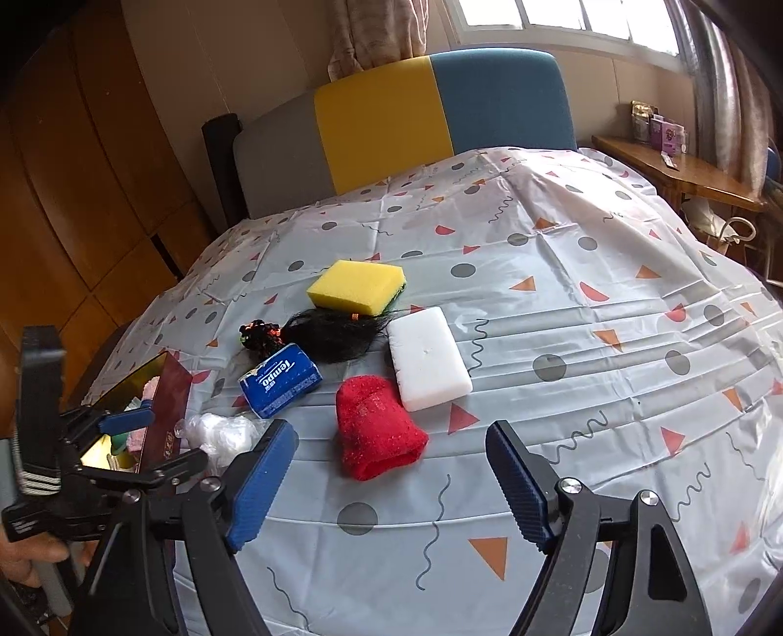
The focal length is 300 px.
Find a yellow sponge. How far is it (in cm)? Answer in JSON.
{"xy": [362, 288], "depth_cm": 33.1}
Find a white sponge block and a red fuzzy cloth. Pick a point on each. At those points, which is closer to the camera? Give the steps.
White sponge block: at (430, 370), depth ≈ 24.4 cm
Red fuzzy cloth: at (379, 436), depth ≈ 20.0 cm
Depths: 20.0 < 24.4
Closer to the camera: red fuzzy cloth
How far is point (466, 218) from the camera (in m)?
0.441
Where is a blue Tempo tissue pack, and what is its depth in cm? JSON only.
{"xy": [287, 374], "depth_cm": 27.0}
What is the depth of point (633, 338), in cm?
21.9
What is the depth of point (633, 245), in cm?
27.6
